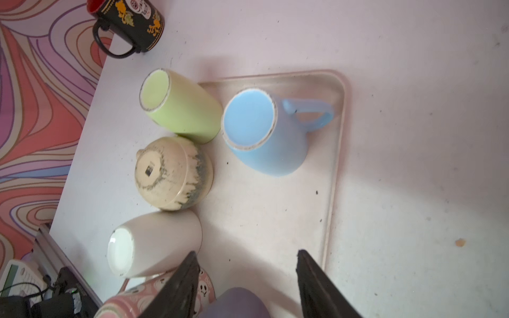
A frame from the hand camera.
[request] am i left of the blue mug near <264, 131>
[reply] yes
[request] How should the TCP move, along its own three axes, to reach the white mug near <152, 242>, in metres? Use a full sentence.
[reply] The hand-frame displacement from the fingertips to the white mug near <152, 242> is 0.108 m to the left, 0.095 m down and 0.089 m forward.
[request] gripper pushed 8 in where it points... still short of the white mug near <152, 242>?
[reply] no
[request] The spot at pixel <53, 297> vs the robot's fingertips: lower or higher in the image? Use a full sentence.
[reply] The spot at pixel <53, 297> is lower in the image.
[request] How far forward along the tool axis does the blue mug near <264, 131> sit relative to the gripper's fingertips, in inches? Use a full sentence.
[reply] Looking down the gripper's axis, the fingertips are behind the blue mug near <264, 131> by 3.3 in.
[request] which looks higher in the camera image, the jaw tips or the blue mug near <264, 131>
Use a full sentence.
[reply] In the camera image, the blue mug near <264, 131> appears higher than the jaw tips.
